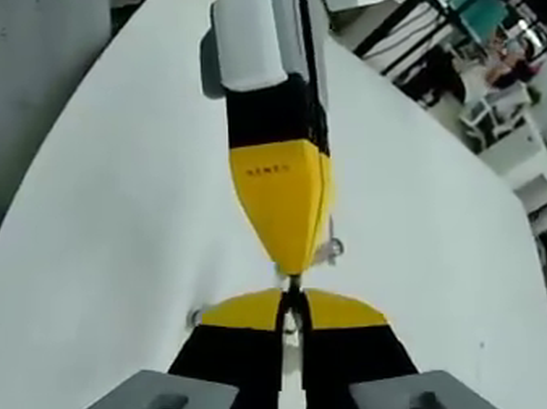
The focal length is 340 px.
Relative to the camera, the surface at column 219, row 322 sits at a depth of 95mm.
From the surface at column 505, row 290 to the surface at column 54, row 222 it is 727mm.
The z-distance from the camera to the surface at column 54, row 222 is 190mm.
